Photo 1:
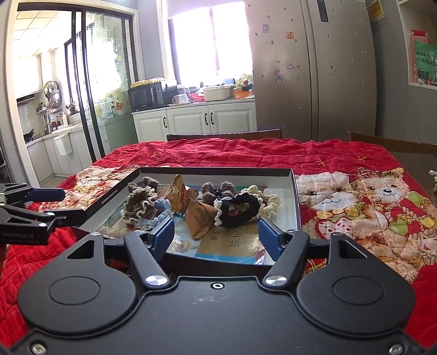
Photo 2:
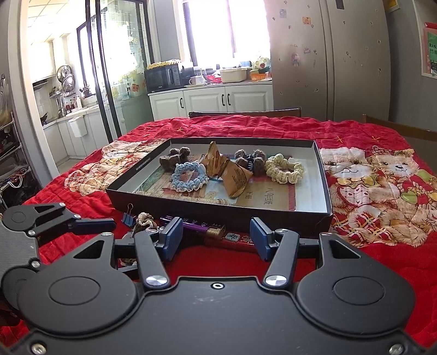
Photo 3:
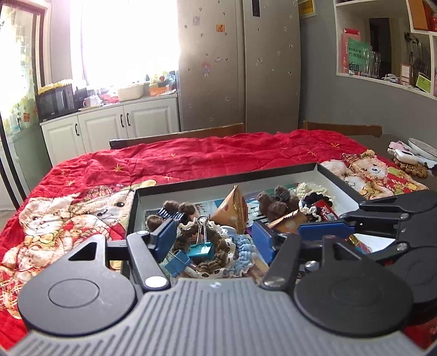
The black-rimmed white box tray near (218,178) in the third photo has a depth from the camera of 31.1 cm.
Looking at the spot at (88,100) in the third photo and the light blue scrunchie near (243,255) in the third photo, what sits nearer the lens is the light blue scrunchie near (243,255) in the third photo.
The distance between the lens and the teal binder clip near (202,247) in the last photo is 20.0 cm.
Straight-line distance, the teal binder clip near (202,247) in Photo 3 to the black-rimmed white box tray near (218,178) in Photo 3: 13.1 cm.
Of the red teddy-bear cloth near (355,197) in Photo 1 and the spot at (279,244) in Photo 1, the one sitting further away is the red teddy-bear cloth near (355,197) in Photo 1.
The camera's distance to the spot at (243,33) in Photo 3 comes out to 112.5 cm.
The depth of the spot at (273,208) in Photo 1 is 27.7 cm.
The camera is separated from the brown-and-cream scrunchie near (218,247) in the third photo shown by 19.3 cm.
